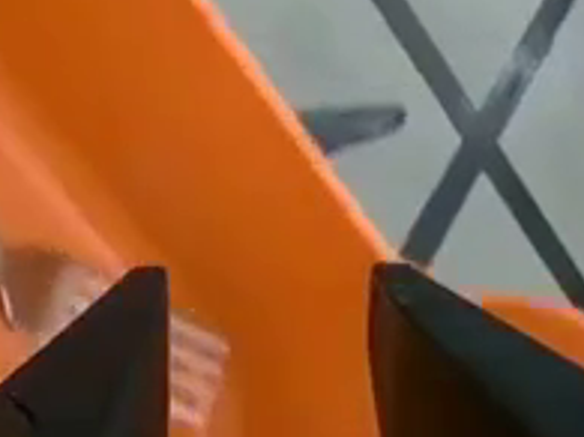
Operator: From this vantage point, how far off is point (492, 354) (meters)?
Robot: Looks like 0.09 m.
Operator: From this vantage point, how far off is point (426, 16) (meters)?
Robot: Looks like 1.68 m.
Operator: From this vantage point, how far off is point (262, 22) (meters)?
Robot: Looks like 1.41 m.
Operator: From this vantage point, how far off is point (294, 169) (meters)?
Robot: Looks like 0.22 m.
